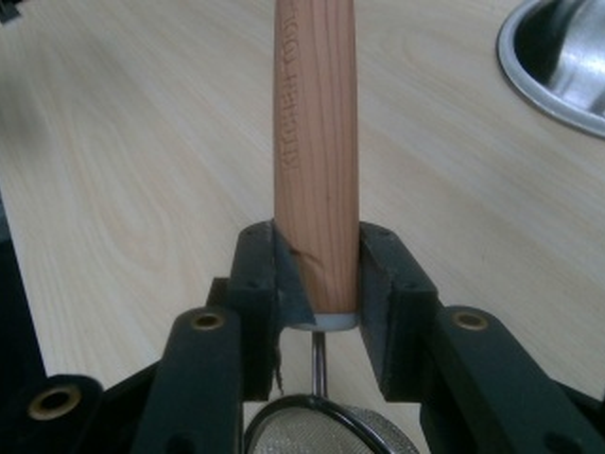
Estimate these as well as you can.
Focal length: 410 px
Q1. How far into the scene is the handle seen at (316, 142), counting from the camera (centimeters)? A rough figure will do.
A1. 9

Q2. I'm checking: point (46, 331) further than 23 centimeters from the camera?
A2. no

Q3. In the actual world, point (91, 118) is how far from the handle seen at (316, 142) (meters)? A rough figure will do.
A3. 0.23

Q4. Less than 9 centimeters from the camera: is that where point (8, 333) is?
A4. no

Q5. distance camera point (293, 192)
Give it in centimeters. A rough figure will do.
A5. 9

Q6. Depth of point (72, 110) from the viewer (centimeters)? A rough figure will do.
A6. 27

